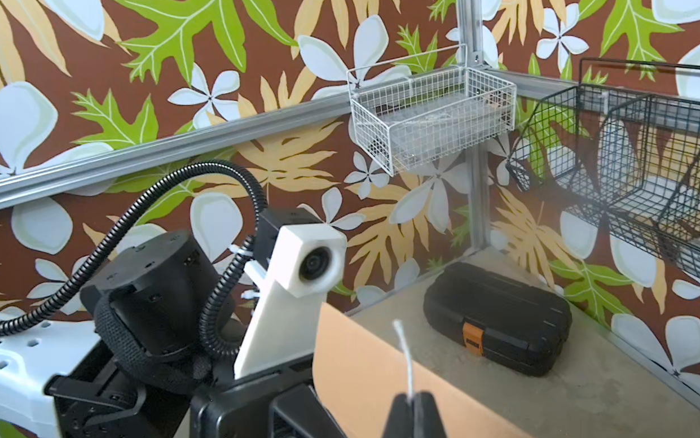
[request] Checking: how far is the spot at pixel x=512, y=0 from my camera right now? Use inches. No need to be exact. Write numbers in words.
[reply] twenty-four inches
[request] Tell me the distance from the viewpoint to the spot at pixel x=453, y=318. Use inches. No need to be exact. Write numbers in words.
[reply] twenty-six inches
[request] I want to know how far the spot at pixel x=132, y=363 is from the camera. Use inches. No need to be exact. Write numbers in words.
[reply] ten inches
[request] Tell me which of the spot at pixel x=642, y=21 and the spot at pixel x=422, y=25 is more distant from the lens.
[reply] the spot at pixel x=422, y=25
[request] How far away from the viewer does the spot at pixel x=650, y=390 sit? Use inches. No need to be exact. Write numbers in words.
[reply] twenty-one inches
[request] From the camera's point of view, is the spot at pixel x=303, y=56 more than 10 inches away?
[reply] yes
